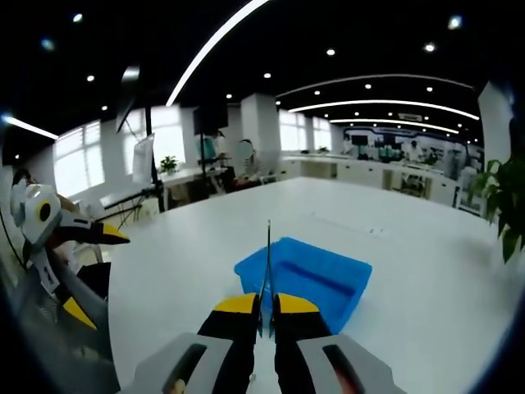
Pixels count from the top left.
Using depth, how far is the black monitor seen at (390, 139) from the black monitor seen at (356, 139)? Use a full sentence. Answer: Measured in 3D, the distance from the black monitor seen at (390, 139) to the black monitor seen at (356, 139) is 112.6 cm.
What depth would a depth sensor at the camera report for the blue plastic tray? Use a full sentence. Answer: From where the picture was taken, the blue plastic tray is about 24.4 cm away.
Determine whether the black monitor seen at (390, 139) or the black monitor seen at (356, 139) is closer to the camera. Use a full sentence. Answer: Comparing the black monitor seen at (390, 139) and the black monitor seen at (356, 139), the smaller distance from the camera belongs to the black monitor seen at (390, 139).
